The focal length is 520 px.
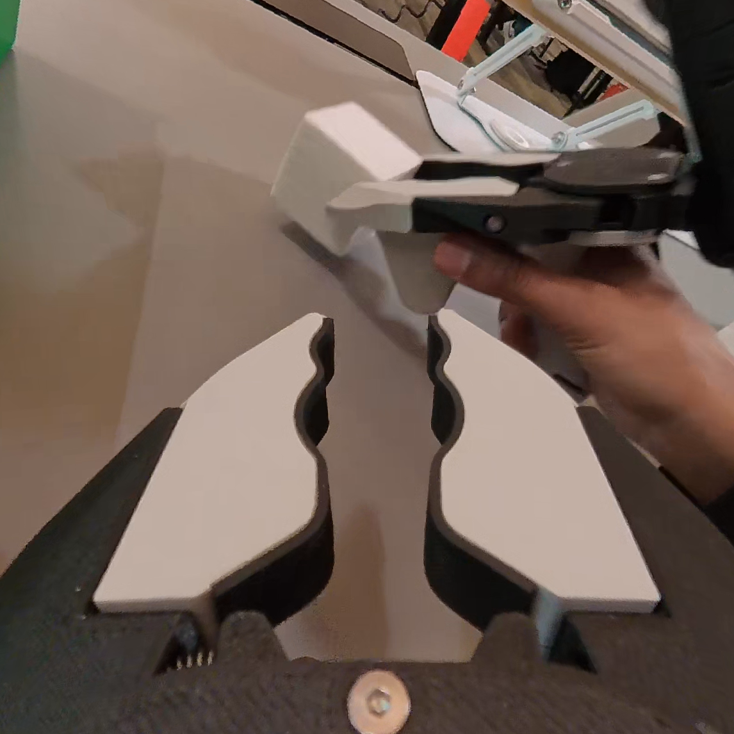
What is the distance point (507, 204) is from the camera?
185 mm

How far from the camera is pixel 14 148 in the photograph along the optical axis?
226 millimetres

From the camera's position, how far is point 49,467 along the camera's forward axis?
0.159 metres

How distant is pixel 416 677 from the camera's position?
0.172ft

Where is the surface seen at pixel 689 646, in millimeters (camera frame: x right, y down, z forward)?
(37, 32, 58)

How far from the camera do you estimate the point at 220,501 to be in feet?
0.253

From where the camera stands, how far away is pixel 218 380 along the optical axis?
0.102 m

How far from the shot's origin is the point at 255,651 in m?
0.059

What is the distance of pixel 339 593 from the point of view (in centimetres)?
17.7

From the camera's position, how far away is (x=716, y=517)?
202 mm
